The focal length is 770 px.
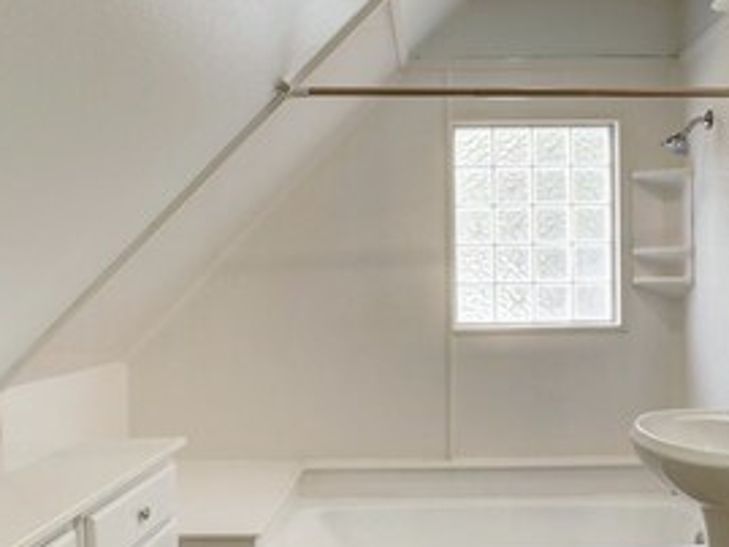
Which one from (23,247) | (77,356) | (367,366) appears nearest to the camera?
(23,247)

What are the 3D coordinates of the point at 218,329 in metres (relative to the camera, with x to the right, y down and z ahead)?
(-0.64, 0.26, 3.53)

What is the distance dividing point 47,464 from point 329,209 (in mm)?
1761

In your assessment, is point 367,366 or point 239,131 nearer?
point 239,131

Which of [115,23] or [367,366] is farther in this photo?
[367,366]

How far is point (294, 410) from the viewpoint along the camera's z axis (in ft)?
11.4

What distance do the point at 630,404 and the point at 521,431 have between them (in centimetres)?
50

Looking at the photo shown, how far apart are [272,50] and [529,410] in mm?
1990

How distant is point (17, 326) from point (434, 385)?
1822 mm

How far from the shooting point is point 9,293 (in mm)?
1904

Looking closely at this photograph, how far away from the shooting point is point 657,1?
10.8ft

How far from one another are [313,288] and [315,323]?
159mm

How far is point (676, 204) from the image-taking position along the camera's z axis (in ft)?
10.6

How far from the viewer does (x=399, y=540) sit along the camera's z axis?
320cm

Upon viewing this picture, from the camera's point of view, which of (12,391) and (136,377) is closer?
(12,391)

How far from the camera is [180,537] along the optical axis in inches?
97.6

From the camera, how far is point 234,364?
3.52 metres

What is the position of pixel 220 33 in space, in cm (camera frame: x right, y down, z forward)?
(-32, -54, 181)

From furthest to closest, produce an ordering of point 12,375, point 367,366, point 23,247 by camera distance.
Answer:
point 367,366 > point 12,375 > point 23,247

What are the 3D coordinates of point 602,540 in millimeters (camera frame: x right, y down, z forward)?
(1005, 1119, 3090)

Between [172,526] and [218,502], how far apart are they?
2.09ft

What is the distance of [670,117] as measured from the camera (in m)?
3.27

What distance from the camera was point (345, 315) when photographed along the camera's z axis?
3476 millimetres
